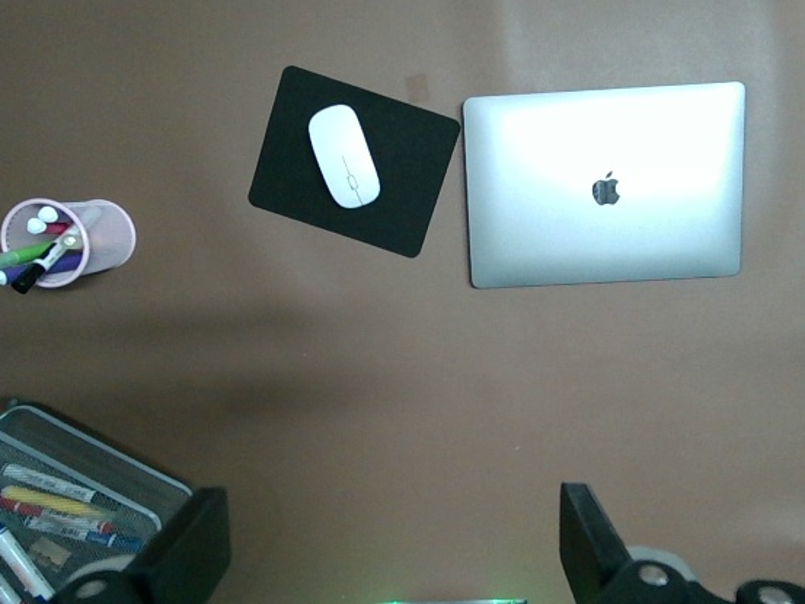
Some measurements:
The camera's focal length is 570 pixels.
<question>Estimate the silver laptop's real width, not how big it looks in the image. Measure in cm.</question>
<answer>Approx. 20.7cm.</answer>
<question>What's the camera depth reading for the silver laptop in cm?</question>
<answer>Approx. 62.0cm.</answer>
<question>how long is the silver laptop actually, not in the image
Measure in cm.</question>
<answer>Approx. 29.9cm.</answer>
